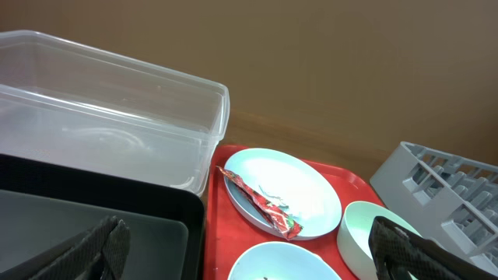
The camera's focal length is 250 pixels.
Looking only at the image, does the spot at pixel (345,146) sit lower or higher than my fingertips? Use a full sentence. In the image, the spot at pixel (345,146) appears higher than the fingertips.
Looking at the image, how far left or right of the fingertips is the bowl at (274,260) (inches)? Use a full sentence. The left-right offset of the bowl at (274,260) with respect to the end effector is 1.0 inches right.
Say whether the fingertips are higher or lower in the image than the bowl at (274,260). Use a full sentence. In the image, the fingertips appear higher than the bowl at (274,260).
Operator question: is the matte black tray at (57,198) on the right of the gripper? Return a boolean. False
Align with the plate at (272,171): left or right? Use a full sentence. To reach the plate at (272,171), the hand has to go right.
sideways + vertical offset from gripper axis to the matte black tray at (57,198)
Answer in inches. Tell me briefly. Go 8.1 inches left and 4.0 inches down.
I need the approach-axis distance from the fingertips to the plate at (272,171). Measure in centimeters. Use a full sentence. Along the tool axis, the plate at (272,171) sits beyond the tool tip by 29.3 centimeters.
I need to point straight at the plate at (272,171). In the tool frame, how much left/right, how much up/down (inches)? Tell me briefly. The gripper should go 1.6 inches right and 6.5 inches down.
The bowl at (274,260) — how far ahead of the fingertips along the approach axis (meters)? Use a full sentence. Measured along the approach axis, the fingertips are short of the bowl at (274,260) by 0.097 meters.
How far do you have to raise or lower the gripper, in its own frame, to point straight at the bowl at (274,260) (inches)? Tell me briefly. Shift 5.5 inches down.
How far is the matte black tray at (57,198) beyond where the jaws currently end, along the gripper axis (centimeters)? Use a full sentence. The axial distance from the jaws to the matte black tray at (57,198) is 14.2 centimeters.
